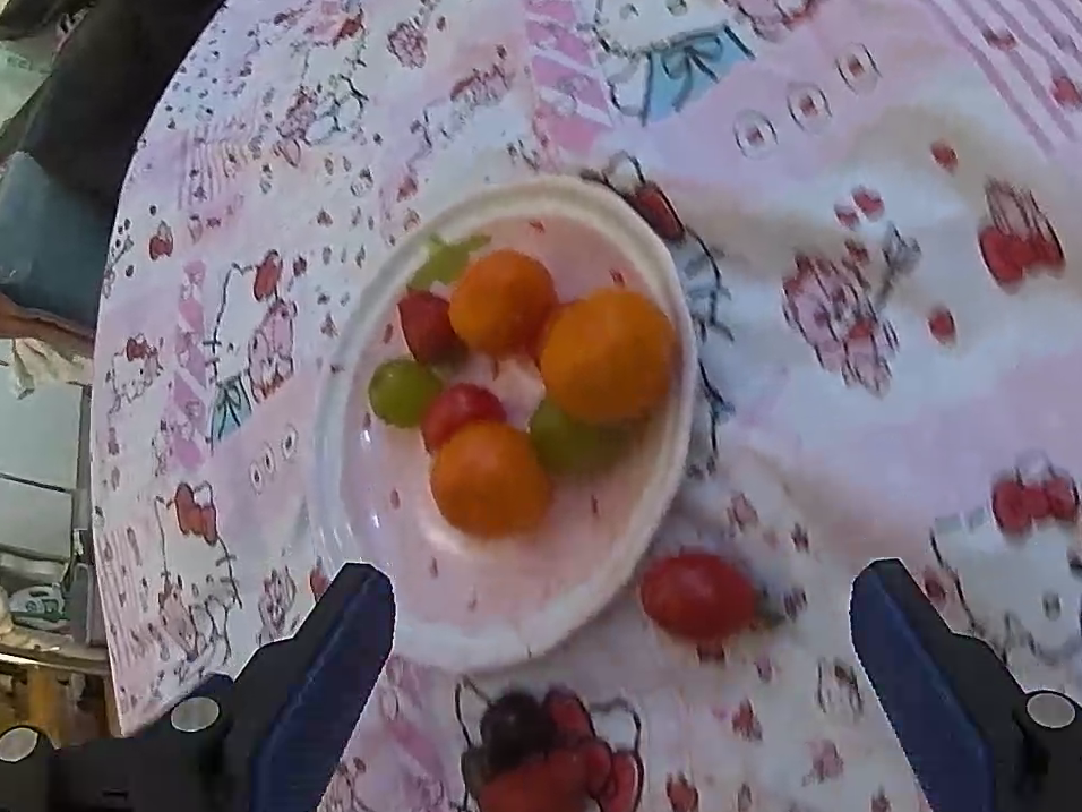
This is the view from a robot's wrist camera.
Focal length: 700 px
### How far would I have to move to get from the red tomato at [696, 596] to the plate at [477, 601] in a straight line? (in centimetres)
Just about 10.6 cm.

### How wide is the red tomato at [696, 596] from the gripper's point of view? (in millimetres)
Around 35 mm across.

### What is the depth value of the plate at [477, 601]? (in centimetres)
Its depth is about 26.0 cm.

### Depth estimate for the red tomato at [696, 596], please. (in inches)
That's 7.6 in.

